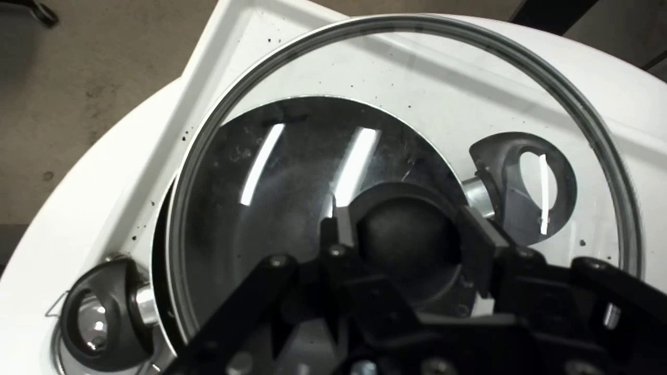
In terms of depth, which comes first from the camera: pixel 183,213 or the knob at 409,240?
The knob at 409,240.

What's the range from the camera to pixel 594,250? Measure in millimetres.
364 mm.

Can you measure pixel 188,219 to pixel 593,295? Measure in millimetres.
198 mm.

